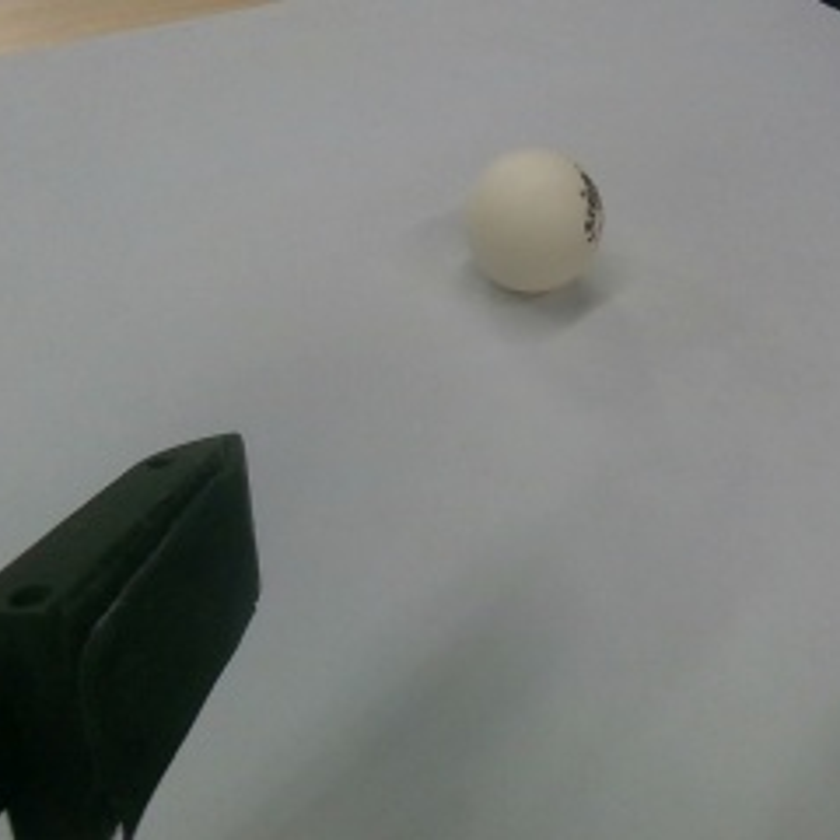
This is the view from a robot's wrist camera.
1. Determine the physical width of the ping-pong ball at x=537, y=218.
3.6 cm
2. How far back from the lens is the ping-pong ball at x=537, y=218?
20.0 cm
